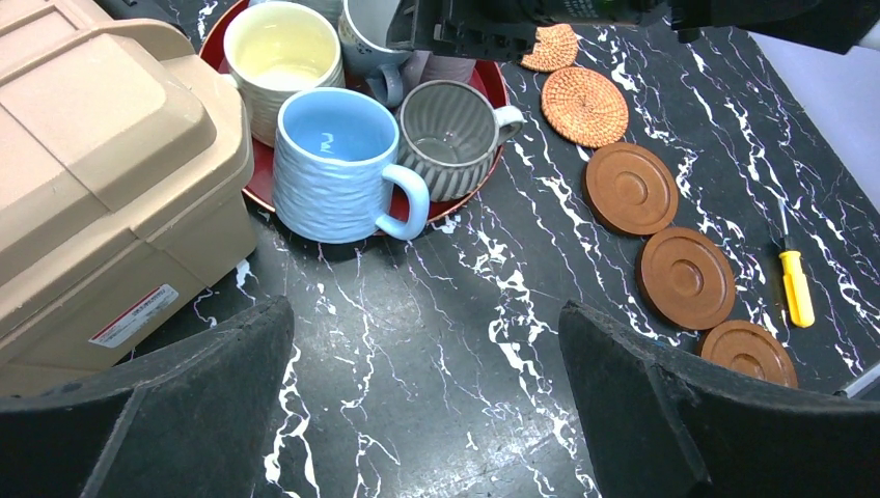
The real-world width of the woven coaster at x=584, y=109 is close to 4.2 inches.
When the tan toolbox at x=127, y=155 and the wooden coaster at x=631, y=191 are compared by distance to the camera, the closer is the tan toolbox.
